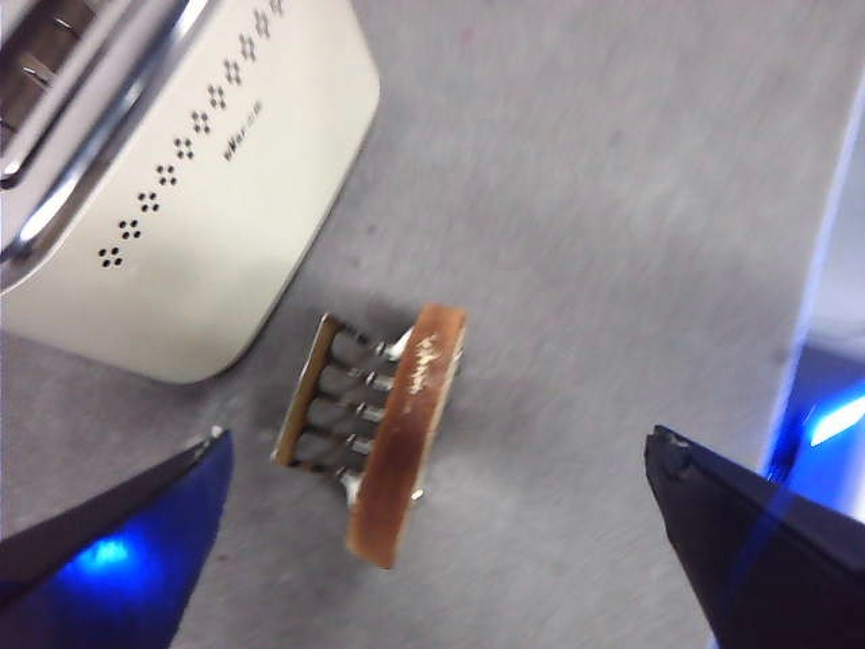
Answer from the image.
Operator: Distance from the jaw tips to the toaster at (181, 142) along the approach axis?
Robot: 15.0 cm.
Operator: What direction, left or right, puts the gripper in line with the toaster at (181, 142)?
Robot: Left.
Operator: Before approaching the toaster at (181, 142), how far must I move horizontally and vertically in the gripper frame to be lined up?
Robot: 10.8 cm to the left and 5.3 cm up.
